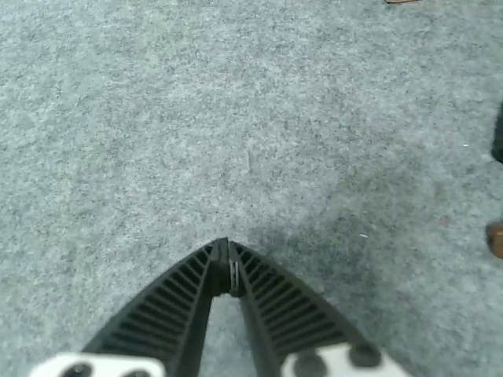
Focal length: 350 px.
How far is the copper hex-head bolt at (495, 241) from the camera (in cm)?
16.3
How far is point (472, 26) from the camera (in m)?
0.228
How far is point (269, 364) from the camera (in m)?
0.079
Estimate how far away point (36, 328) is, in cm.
16.9
